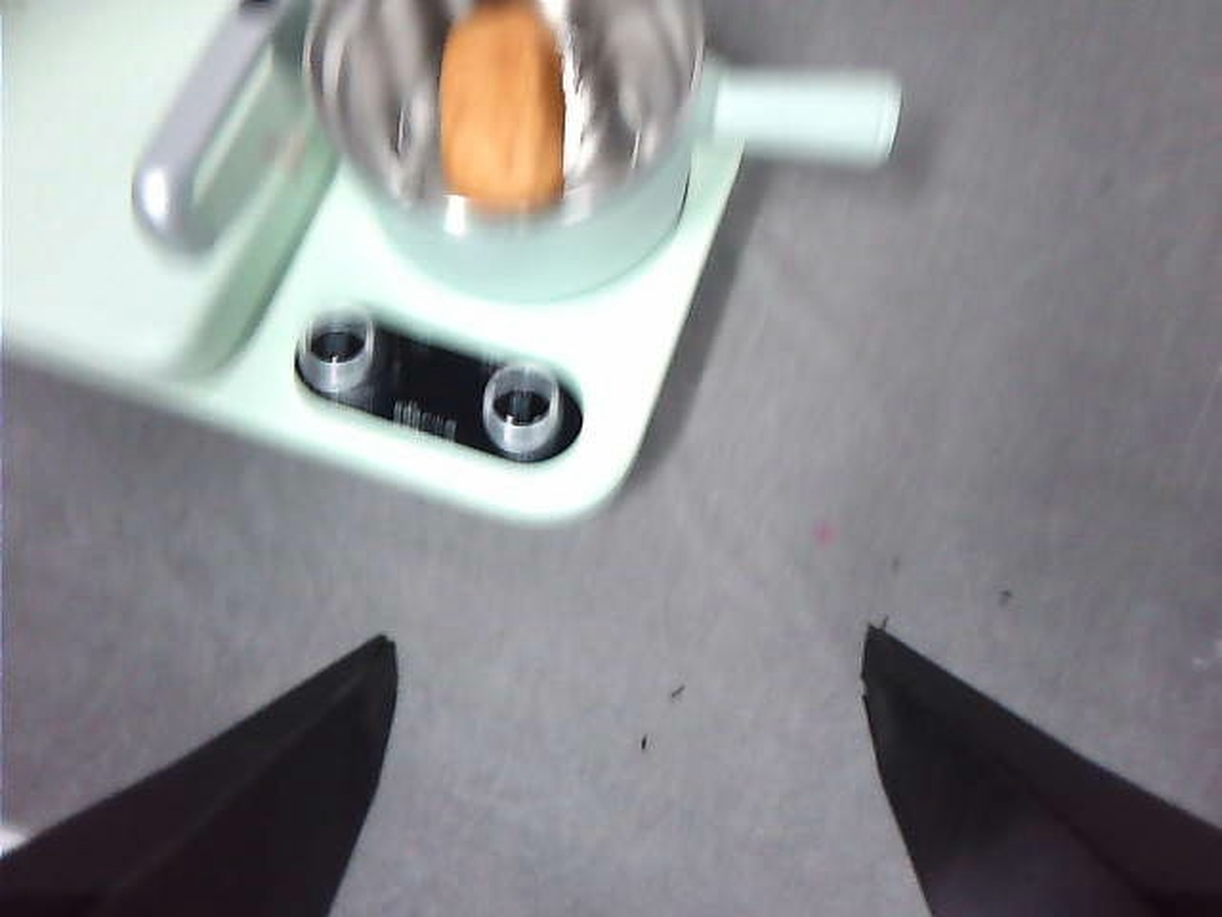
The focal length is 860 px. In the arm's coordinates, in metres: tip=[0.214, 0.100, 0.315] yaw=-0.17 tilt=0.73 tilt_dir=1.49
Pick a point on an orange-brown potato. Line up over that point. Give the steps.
Orange-brown potato: pixel (501, 106)
Spot straight below the gripper: (671, 744)
Gap right in the picture ≈ -0.061 m
Gap up in the picture ≈ 0.230 m
Picture right, in the arm's axes = (cos(yaw), sin(yaw)) = (cos(-0.17), sin(-0.17)) = (0.986, -0.169)
Picture up, in the arm's axes = (-sin(yaw), cos(yaw)) = (0.169, 0.986)
Move = gap right × picture right + gap up × picture up = -0.061 × (0.986, -0.169) + 0.230 × (0.169, 0.986) = (-0.021, 0.237) m
Goal = tip + move = (0.214, 0.100) + (-0.021, 0.237) = (0.193, 0.337) m
Length of the move = √((-0.021)² + 0.237²) = 0.238 m
Lined up before the move (within 0.02 m)? 0.238 ≥ 0.02, so no
